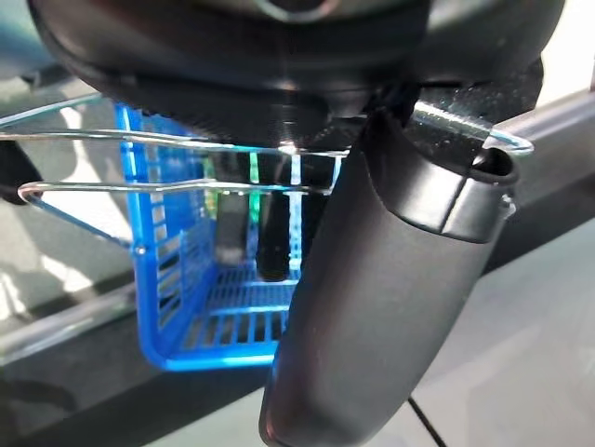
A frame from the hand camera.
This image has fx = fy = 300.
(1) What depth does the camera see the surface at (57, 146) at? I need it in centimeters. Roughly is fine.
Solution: 50 cm
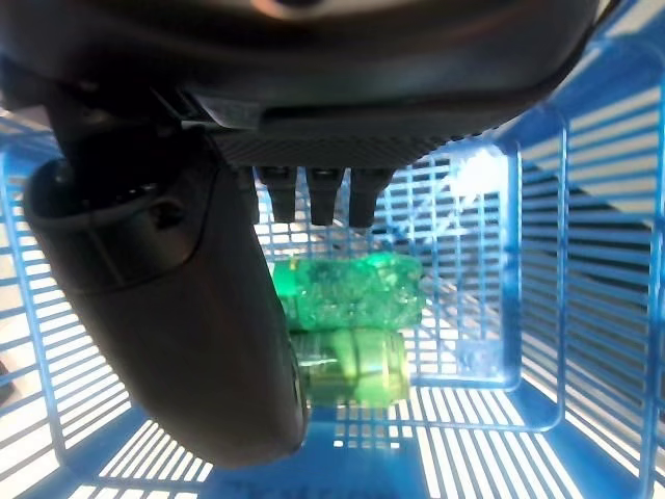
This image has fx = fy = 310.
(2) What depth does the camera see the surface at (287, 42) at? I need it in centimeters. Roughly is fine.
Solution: 4 cm
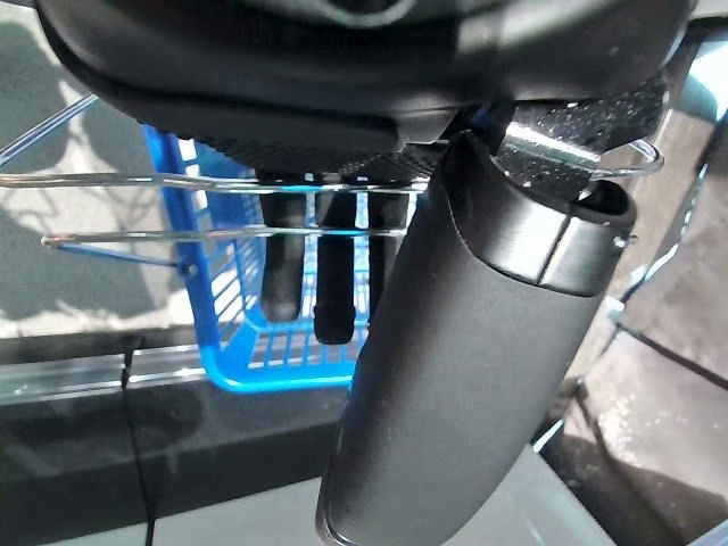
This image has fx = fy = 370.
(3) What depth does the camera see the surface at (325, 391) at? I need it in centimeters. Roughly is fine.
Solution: 68 cm
